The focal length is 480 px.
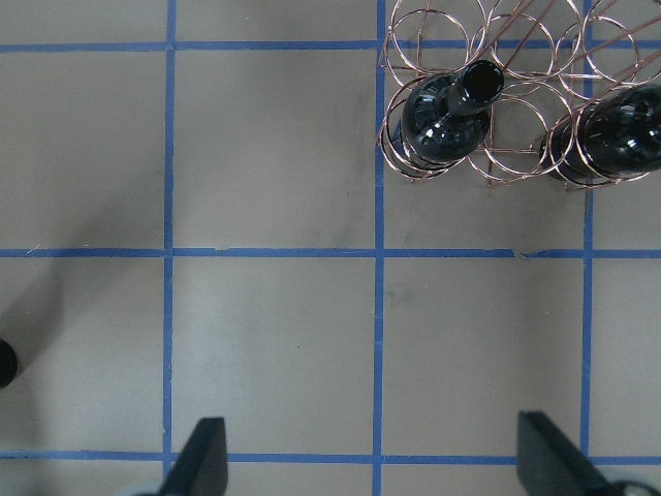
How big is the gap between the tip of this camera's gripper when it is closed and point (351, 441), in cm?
42.6

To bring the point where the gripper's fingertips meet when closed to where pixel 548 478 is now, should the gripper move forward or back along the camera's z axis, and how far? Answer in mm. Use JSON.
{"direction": "back", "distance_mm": 36}

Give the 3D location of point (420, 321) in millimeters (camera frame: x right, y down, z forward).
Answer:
(97, 88, 549)

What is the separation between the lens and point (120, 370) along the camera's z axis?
555mm

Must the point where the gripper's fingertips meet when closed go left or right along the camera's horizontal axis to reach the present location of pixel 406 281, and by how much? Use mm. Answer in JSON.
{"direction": "right", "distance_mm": 69}

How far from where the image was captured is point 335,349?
551mm

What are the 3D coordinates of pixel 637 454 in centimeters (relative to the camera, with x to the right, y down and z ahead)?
(34.7, 24.1, 54.6)

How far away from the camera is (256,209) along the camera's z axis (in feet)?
1.806

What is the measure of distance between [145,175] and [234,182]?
0.343 ft

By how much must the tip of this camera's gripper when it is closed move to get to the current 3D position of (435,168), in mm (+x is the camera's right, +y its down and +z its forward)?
(79, -130, 277)

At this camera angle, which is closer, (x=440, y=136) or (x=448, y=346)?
(x=440, y=136)

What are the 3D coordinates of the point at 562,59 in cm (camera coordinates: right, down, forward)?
(25.8, -21.2, 54.4)

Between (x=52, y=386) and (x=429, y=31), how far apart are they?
1.974 ft

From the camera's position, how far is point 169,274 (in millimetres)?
553

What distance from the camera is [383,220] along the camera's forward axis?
0.548 m

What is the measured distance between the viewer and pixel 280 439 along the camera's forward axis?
1.815 ft

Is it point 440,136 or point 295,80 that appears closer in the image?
point 440,136

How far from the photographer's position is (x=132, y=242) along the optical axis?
553 millimetres

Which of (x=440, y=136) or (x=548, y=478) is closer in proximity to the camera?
(x=548, y=478)

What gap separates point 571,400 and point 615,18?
1.450ft

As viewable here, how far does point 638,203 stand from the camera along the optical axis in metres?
0.543

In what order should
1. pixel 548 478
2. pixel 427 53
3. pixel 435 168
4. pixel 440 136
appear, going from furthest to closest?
pixel 427 53 → pixel 435 168 → pixel 440 136 → pixel 548 478

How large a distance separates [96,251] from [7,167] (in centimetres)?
14.4

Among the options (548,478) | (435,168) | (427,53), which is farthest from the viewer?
(427,53)

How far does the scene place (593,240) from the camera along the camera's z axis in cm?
54.4

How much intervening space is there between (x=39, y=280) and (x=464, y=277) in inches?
19.41

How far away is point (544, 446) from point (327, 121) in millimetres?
469
